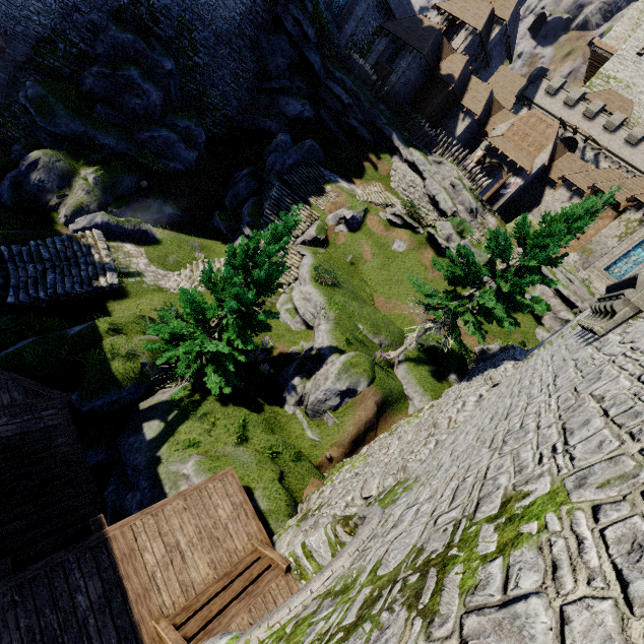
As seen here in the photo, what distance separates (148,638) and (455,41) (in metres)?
51.3

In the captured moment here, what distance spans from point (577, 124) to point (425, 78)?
22821 millimetres

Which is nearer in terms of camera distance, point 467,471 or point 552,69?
point 467,471

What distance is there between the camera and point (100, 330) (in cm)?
1271

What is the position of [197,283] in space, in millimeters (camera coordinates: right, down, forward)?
(-6909, -2104, 18036)

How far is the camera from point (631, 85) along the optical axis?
43159 millimetres

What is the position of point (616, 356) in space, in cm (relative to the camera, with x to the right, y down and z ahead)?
(439, 51, 486)

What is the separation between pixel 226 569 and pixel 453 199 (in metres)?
31.8

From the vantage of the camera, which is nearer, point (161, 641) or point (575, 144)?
point (161, 641)

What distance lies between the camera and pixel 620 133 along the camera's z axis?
1570 inches

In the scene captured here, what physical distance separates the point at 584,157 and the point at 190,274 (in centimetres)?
5110

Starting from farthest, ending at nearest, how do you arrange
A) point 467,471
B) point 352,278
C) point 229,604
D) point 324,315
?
point 352,278
point 324,315
point 229,604
point 467,471

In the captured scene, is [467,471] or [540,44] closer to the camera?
[467,471]

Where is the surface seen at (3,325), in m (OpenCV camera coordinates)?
(-11.81, 0.14, 12.04)

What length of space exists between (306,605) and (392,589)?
1896mm

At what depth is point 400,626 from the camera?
230cm

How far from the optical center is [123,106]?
69.6ft

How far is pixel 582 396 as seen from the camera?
419cm

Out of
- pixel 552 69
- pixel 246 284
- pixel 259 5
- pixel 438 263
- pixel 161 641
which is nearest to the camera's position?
pixel 161 641

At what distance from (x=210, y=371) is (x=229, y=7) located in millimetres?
27362

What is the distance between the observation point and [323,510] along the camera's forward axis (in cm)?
868

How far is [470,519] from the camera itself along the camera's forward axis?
3119 millimetres

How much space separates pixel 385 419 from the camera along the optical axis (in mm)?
13237
